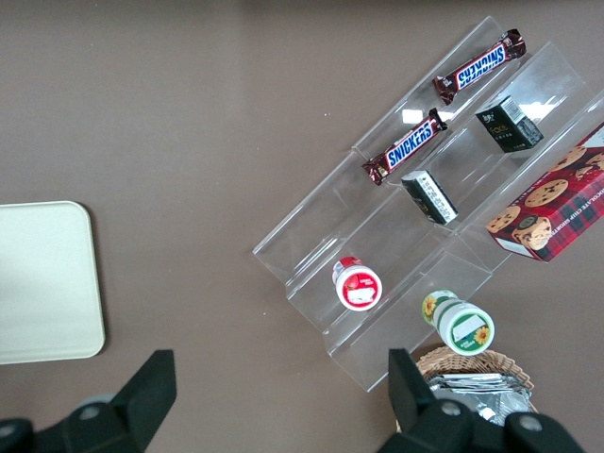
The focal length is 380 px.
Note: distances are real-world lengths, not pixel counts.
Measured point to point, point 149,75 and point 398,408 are sixty centimetres apart.
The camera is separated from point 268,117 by fifty-nine centimetres.
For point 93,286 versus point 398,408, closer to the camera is point 398,408.
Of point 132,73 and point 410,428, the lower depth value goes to point 410,428.
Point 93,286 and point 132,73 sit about thirty-four centimetres from each other.
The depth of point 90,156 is fifty-eight centimetres.
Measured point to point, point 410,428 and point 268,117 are fifty-four centimetres apart.
